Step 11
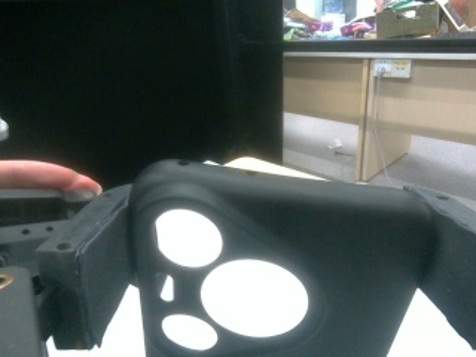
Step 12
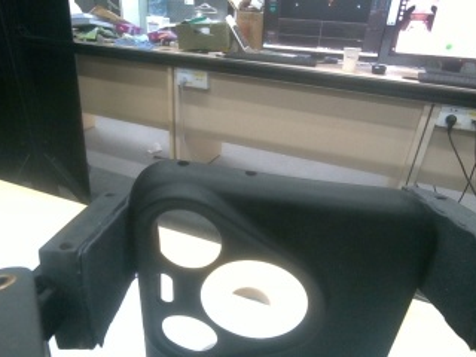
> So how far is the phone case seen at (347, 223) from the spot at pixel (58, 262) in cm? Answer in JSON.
{"estimate_cm": 6.5}
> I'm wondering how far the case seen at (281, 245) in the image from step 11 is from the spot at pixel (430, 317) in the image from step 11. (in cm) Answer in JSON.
{"estimate_cm": 27.6}
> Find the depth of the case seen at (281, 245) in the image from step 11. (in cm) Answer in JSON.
{"estimate_cm": 8.2}
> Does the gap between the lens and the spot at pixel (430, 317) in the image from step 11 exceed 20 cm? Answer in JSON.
{"estimate": true}
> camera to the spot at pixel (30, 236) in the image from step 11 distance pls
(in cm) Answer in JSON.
{"estimate_cm": 15.6}
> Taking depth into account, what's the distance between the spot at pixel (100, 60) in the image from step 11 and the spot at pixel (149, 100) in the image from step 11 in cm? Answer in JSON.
{"estimate_cm": 23.8}
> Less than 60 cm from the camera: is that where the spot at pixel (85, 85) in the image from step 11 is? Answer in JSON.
{"estimate": false}
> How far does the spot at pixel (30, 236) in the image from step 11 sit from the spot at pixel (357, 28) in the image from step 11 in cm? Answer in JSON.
{"estimate_cm": 196.1}
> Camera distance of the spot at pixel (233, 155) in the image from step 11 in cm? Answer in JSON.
{"estimate_cm": 165.5}
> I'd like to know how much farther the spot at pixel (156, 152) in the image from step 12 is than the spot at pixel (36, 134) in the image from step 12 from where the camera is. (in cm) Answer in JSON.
{"estimate_cm": 88.2}
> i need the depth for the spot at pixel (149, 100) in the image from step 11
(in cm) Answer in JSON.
{"estimate_cm": 133.6}
